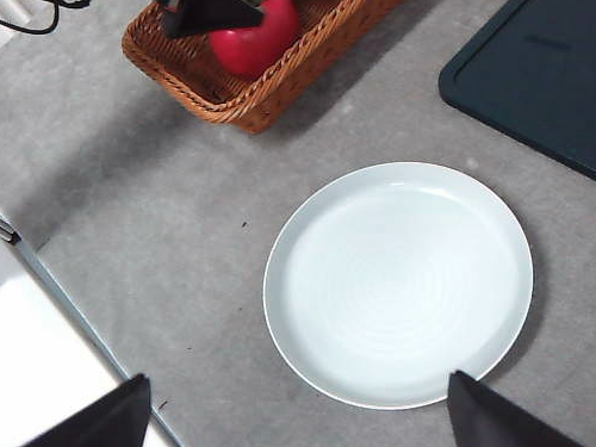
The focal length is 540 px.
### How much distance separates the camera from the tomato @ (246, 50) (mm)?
476 millimetres

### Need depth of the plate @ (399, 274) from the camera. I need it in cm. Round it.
39 centimetres

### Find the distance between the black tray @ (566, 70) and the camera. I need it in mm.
412 millimetres

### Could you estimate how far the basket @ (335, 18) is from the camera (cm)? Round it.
43 centimetres

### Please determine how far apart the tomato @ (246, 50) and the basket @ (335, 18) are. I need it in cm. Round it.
9 centimetres

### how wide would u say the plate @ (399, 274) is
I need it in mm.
185 millimetres

